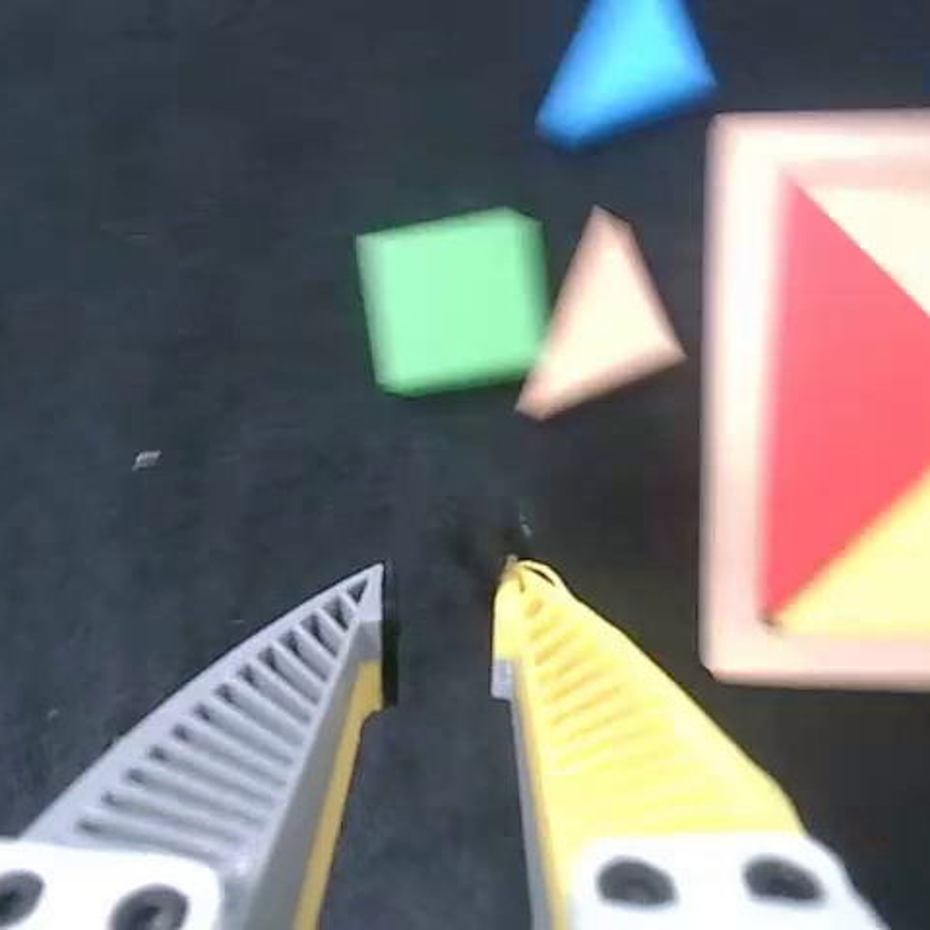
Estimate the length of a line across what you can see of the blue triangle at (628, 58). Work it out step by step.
Real span ≈ 3.4 cm
Edge pixels: (551, 86), (697, 34)
Span in pixels = √((697 - 551)² + (86 - 34)²) = 155 px
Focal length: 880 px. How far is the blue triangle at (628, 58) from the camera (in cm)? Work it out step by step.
Depth = focal length × real span / span in pixels = 880 × 3.4 / 155 = 19.3 cm
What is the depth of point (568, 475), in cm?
19.2
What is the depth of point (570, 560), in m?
0.190
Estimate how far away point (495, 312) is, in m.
0.188
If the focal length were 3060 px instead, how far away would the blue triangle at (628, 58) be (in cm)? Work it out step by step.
Depth = focal length × real span / span in pixels = 3060 × 3.4 / 155 = 67.1 cm
